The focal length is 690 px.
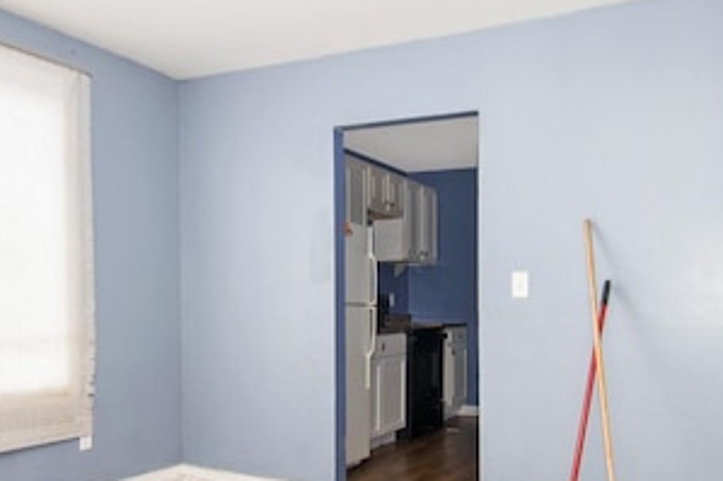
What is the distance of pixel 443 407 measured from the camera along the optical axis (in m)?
6.07

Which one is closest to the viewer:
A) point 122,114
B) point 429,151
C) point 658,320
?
point 658,320

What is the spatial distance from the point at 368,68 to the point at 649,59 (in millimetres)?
1392

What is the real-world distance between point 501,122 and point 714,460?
1806mm

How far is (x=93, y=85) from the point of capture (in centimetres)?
382

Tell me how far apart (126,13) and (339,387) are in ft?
7.21

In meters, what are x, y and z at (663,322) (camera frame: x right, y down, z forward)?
(1.31, 0.37, 3.04)

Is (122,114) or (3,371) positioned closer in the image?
(3,371)

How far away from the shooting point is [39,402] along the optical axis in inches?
130

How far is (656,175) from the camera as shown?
3150 mm

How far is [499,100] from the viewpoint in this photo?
352 centimetres

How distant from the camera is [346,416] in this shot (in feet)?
13.8

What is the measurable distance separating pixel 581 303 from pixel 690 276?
0.46m

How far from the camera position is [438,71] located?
3685 millimetres

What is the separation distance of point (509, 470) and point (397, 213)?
307cm

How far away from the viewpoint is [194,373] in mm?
4205

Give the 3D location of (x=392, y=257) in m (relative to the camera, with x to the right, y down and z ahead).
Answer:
(0.26, 0.17, 6.02)

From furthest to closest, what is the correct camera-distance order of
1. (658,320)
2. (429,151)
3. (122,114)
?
(429,151) → (122,114) → (658,320)

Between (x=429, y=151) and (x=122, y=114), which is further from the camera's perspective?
(x=429, y=151)

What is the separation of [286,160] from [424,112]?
2.83ft

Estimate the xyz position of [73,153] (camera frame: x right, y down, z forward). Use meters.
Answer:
(-1.51, -0.44, 3.62)

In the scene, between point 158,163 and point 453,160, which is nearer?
point 158,163

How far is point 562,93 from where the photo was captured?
3.38 metres
